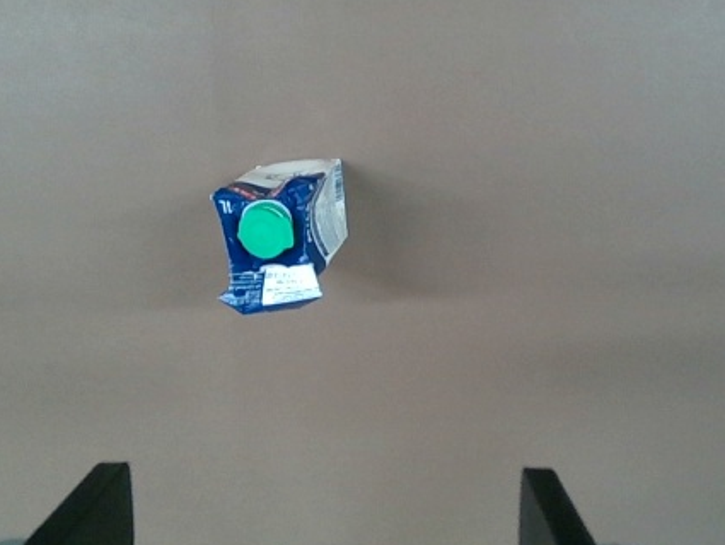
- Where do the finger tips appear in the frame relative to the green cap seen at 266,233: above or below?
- Below
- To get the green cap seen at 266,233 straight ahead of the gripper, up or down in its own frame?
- Up
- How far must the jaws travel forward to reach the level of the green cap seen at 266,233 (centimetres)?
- Approx. 23.4 cm
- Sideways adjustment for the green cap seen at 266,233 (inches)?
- 2.0 in left
